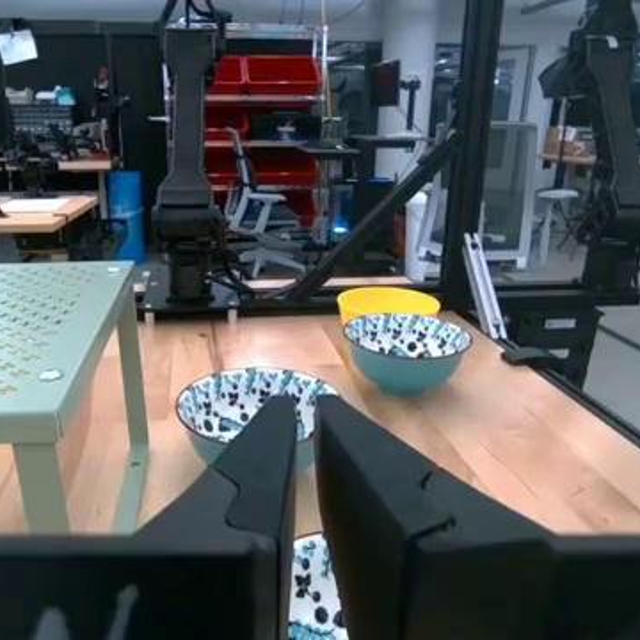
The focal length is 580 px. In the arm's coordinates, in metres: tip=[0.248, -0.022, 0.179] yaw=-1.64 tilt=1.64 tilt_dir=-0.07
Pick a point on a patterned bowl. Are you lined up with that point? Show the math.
Patterned bowl: pixel (418, 365)
Where the gripper would land if lowered straight down: below the picture
Offset right in the picture ≈ 0.131 m
Offset up in the picture ≈ 0.364 m
Picture right, in the arm's axes = (cos(yaw), sin(yaw)) = (cos(-1.64), sin(-1.64)) = (-0.069, -0.998)
Picture up, in the arm's axes = (-sin(yaw), cos(yaw)) = (0.998, -0.069)
Move = offset right × picture right + offset up × picture up = 0.131 × (-0.069, -0.998) + 0.364 × (0.998, -0.069) = (0.354, -0.156) m
Target = tip + move = (0.248, -0.022) + (0.354, -0.156) = (0.602, -0.178) m
Distance to move = √(0.354² + (-0.156)²) = 0.387 m
Lined up (within 0.02 m)? 0.387 ≥ 0.02, so no
